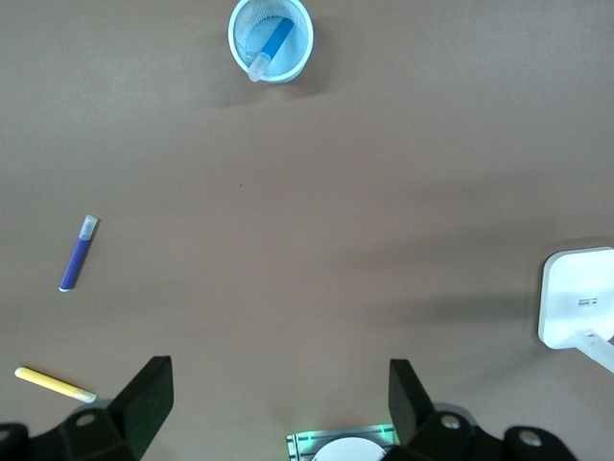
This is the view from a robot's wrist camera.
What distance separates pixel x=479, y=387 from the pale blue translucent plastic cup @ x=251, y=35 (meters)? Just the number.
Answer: 0.665
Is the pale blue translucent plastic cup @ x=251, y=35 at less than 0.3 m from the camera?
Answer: no
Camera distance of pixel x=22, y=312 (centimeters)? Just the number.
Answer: 59.0
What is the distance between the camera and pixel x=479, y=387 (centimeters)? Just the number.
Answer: 64.4
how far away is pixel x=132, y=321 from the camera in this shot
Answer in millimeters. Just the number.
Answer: 597
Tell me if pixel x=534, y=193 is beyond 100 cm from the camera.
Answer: no
